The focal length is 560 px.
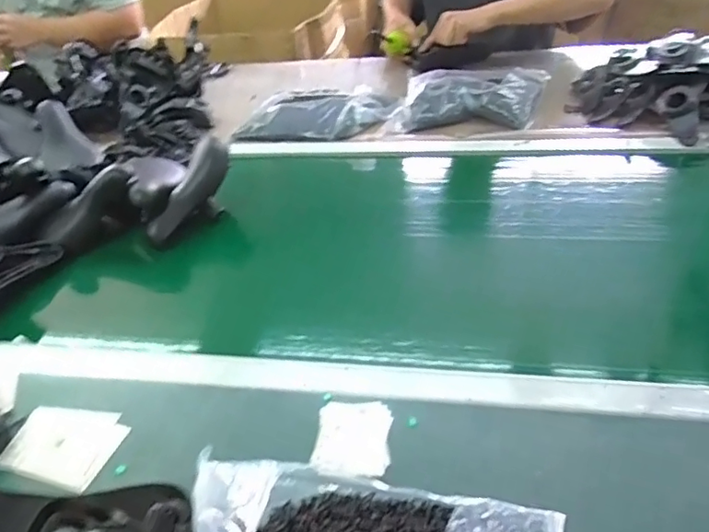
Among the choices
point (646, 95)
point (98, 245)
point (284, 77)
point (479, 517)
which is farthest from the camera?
point (284, 77)

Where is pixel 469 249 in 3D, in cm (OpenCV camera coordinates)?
(29.6, -4.2, 143.7)

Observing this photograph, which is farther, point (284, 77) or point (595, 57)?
point (284, 77)

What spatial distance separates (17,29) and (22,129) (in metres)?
0.606

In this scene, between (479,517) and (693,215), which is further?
(693,215)

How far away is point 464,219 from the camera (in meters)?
1.430

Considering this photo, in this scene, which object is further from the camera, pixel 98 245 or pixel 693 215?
pixel 693 215

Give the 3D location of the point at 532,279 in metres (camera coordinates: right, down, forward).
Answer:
(0.418, 0.031, 1.306)

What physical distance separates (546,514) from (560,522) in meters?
0.011

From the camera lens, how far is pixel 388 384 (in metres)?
0.558

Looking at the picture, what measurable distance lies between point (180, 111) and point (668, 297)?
97.8cm

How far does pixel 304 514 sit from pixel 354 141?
71.0 centimetres

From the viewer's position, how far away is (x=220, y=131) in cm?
110.6

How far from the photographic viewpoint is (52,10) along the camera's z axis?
4.930 feet

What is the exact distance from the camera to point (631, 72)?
985mm

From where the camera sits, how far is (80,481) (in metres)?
0.500

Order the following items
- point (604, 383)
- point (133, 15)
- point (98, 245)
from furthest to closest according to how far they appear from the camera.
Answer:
point (133, 15)
point (98, 245)
point (604, 383)

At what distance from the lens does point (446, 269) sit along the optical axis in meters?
1.471

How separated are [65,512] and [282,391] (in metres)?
0.210

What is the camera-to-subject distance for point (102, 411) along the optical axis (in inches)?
22.11

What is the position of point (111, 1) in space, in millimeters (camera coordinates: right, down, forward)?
(-649, -709, 1489)

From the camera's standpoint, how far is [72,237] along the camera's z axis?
77.2 centimetres

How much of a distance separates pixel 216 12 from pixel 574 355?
1.451 m
